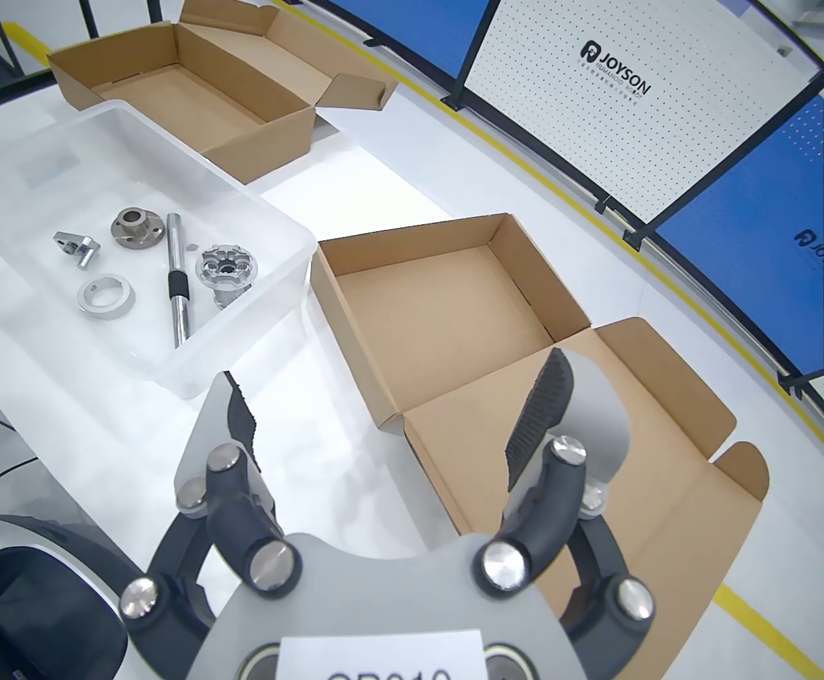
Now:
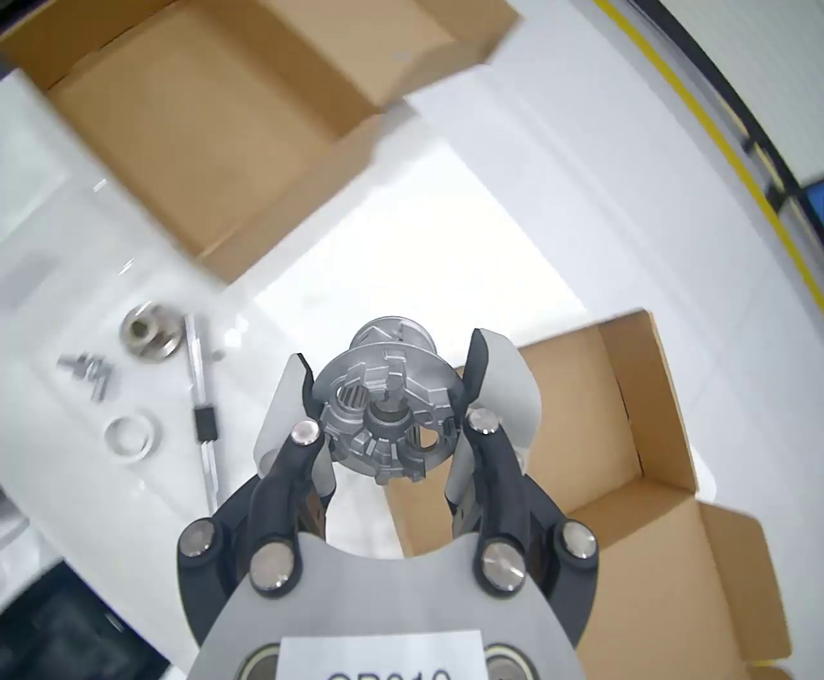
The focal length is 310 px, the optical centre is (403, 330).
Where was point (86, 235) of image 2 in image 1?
[91, 172]
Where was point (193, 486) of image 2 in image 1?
[159, 340]
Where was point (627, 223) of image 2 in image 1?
hidden
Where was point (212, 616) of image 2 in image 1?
on the gripper
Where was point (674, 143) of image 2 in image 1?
[540, 209]
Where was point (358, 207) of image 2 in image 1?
[303, 171]
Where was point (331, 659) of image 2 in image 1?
on the gripper
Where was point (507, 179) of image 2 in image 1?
hidden
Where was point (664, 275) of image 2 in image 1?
hidden
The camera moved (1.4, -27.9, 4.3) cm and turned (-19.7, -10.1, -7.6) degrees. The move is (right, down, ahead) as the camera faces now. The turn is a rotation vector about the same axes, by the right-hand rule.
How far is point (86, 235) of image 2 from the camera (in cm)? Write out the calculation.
Match in image 1: (91, 172)
Lens distortion: too large to triangulate
Estimated depth ≈ 28.7 cm
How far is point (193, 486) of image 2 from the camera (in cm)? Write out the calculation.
Match in image 1: (159, 340)
Lens distortion: small
With the camera's turn undone = (159, 340) rotated by (19.7, 10.1, 7.6) degrees = (233, 207)
Disparity in y = 207 - 486 = -279 px
Pixels from centre = 207 - 330 = -123 px
Depth = (focal length * move down - pixels from centre * move ahead) / disparity = (310 * (-27.9) - (-123) * 4.3) / (-279) = (-8649 - (-528.9)) / (-279) = -8120.1 / (-279) = 29.1 cm
